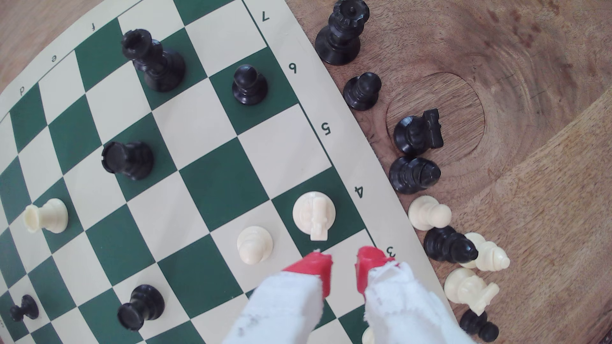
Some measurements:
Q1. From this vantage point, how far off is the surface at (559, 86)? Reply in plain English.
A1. Somewhere near 9 inches.

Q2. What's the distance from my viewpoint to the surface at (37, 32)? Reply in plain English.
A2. It's 7 inches away.

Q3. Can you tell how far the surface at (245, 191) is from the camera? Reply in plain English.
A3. 8 inches.

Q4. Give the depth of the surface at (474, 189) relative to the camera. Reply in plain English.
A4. 8 inches, roughly.

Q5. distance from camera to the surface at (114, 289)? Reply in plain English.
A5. That's 8 inches.

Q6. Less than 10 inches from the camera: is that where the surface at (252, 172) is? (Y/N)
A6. Y

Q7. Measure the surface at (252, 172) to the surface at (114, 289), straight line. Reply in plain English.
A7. That's roughly 4 inches.

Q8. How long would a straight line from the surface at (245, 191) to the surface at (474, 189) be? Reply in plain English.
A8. Estimated: 5 inches.

